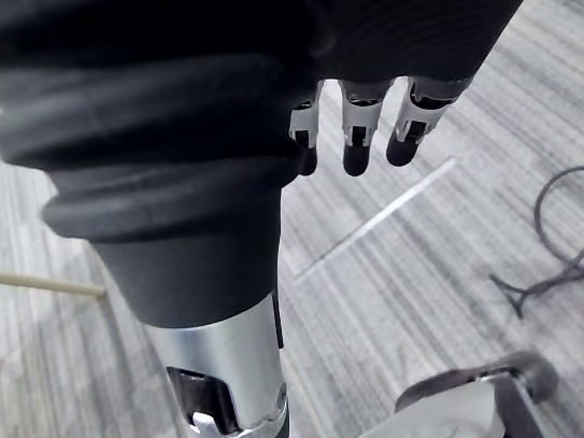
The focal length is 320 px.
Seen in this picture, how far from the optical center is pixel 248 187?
60 millimetres

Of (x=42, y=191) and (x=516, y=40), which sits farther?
(x=42, y=191)

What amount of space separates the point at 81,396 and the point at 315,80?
2.838 feet

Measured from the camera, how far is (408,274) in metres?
0.475

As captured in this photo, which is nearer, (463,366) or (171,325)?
(171,325)

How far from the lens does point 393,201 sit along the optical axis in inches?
21.06

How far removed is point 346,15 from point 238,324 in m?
0.063

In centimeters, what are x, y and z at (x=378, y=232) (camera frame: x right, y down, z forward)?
(13.9, 2.3, 52.4)

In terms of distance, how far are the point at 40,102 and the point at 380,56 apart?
0.221 feet

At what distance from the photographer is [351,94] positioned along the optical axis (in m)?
0.145

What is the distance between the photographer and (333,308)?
1.664ft

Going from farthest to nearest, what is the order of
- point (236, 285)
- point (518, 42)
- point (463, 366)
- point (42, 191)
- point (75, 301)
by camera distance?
1. point (42, 191)
2. point (75, 301)
3. point (518, 42)
4. point (463, 366)
5. point (236, 285)

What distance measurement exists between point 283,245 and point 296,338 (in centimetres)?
16.8

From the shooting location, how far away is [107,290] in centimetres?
78.0

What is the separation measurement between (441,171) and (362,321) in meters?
0.265

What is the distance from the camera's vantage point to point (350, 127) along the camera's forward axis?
0.170m

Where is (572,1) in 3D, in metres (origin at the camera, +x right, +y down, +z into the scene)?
(0.442, -0.342, 0.515)

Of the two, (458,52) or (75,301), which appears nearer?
(458,52)

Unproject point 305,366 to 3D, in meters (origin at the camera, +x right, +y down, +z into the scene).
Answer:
(0.022, 0.228, 0.492)

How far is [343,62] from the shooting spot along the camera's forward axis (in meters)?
0.076

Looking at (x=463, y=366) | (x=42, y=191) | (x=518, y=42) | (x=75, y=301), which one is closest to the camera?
(x=463, y=366)

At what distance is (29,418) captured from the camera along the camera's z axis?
2.408 feet

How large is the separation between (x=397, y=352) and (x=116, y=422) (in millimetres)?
555
